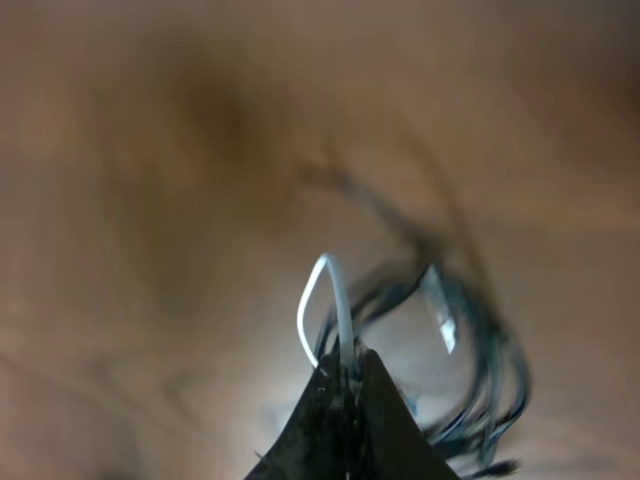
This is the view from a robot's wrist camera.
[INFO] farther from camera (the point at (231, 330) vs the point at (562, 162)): The point at (231, 330).
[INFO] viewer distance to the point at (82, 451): 484 mm.
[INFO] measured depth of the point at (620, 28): 375 mm.
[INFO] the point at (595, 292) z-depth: 356 mm.
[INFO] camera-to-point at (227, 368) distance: 446 mm.
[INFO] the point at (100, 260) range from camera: 507 mm.
